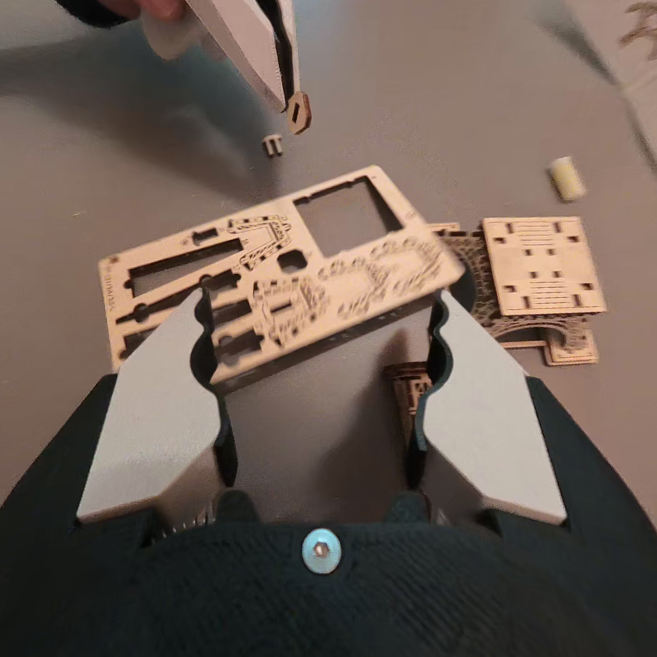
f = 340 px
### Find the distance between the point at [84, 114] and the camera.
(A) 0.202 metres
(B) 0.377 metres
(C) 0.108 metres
A

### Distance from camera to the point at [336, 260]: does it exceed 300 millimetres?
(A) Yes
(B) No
B

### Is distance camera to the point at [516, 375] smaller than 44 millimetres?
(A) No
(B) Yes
A

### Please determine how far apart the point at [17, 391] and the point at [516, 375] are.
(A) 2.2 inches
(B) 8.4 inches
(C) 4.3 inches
B

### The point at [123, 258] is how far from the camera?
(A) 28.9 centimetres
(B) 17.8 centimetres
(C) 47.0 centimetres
B

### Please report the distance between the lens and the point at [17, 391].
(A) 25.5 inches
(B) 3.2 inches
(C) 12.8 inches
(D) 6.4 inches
D

